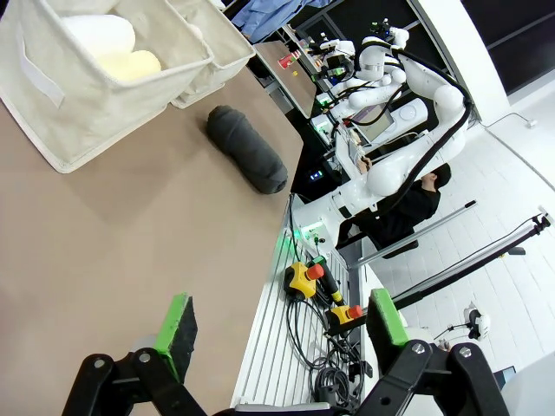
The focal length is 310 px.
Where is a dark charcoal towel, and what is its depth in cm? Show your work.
Position in the image: (231, 133)
Edge pixels: (212, 111), (283, 187)
Apparent size = √((283 − 212)² + (187 − 111)²) = 104 px
Actual size ≈ 21.0 cm
Depth = focal length × actual size / apparent size = 310 × 21.0 / 104 = 62.6 cm
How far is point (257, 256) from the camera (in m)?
0.545
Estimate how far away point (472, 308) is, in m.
1.205
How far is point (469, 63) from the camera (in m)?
3.233
